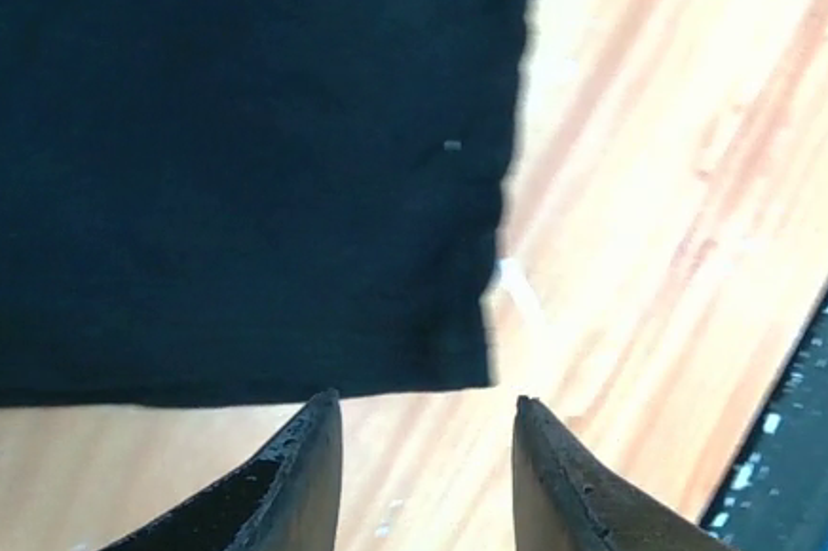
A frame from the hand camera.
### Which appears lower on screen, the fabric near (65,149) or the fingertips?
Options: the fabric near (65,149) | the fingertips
the fingertips

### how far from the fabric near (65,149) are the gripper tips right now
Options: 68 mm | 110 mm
110 mm

